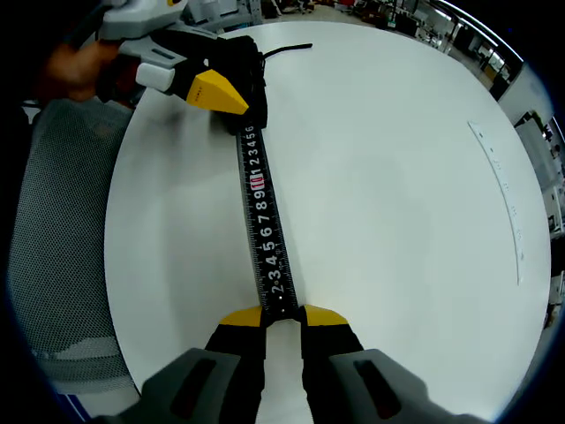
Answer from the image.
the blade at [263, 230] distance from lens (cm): 12.0
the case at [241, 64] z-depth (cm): 10.7
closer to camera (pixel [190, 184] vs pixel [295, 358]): pixel [295, 358]
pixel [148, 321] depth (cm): 12.2
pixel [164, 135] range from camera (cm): 17.9
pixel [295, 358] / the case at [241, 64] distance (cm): 23.2
